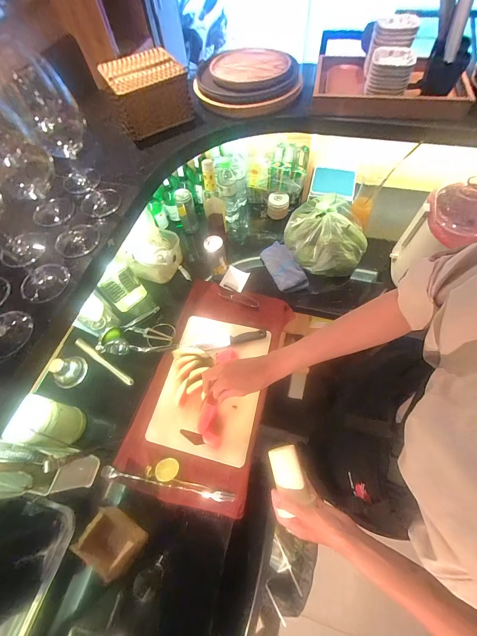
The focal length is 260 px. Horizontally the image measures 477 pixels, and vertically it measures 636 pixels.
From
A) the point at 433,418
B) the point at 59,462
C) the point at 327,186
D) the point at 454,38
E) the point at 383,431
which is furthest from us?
the point at 327,186

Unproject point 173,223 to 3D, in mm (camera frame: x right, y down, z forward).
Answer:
(-232, -337, 923)

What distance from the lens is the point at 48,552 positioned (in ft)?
1.680

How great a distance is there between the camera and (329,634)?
99.4 centimetres

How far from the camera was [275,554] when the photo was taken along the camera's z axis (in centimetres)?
79.1

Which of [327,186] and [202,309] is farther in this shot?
[327,186]

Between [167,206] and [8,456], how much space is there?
752mm

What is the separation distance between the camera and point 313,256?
0.764 meters

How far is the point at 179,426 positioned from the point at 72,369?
1.028 ft

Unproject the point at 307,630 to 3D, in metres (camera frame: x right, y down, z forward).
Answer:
(0.269, 1.215, 1.004)

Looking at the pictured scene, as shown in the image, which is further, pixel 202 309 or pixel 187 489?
pixel 202 309

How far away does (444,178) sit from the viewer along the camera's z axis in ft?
2.742

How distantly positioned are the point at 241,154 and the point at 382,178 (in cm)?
46.9

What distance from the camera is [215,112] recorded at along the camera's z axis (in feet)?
2.127

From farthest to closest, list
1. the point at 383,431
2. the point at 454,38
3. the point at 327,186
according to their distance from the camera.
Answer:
the point at 327,186 → the point at 454,38 → the point at 383,431

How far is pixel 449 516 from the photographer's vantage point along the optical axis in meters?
0.260

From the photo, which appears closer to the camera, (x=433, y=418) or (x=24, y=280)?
(x=433, y=418)

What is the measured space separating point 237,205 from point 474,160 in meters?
0.727

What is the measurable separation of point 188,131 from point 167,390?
0.633m

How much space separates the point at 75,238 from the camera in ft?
1.597

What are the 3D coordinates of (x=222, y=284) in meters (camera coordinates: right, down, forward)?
(-0.050, -0.104, 0.804)

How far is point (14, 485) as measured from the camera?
1.534 ft

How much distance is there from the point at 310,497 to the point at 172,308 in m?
0.644
